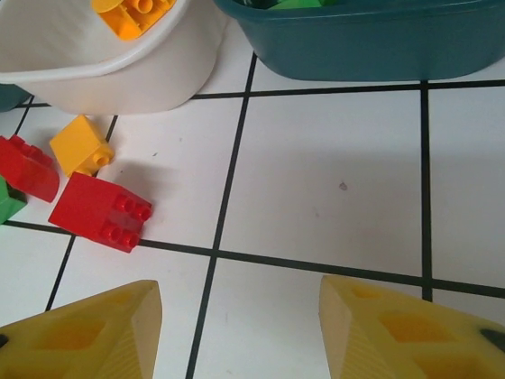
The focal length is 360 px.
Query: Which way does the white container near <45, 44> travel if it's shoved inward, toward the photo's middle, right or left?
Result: right
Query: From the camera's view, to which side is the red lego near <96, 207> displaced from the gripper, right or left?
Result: left
